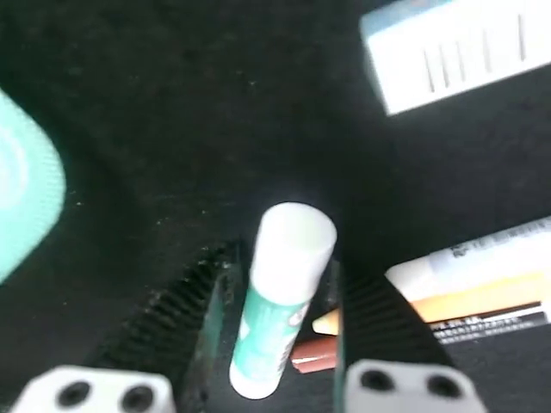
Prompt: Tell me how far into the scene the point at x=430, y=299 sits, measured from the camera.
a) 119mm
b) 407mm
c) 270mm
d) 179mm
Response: a)

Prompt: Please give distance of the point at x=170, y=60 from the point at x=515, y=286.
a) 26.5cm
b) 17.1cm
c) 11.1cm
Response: c)

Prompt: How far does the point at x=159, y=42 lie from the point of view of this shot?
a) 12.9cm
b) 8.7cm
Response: b)

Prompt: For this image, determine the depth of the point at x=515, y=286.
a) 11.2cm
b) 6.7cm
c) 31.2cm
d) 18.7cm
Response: a)

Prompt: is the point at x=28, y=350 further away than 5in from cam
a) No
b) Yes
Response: b)

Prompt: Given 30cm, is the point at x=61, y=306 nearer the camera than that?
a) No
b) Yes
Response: b)

